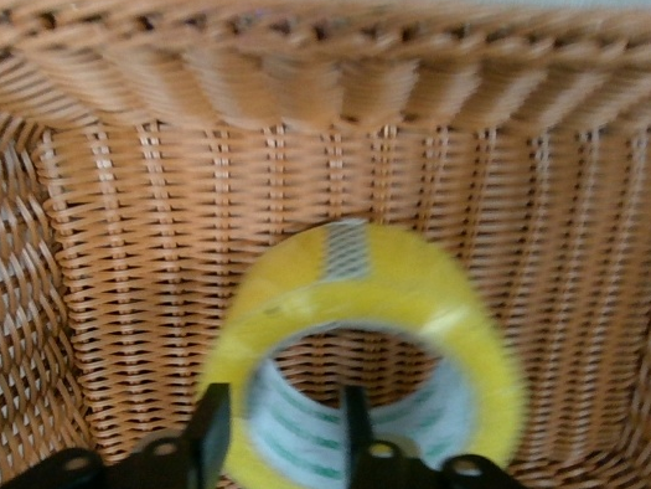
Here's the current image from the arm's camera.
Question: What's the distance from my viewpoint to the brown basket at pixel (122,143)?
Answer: Approx. 18.7 centimetres.

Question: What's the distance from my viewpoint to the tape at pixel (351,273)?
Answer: Approx. 14.5 centimetres.

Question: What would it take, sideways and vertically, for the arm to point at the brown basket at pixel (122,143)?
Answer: 6.5 centimetres left, 10.0 centimetres up.

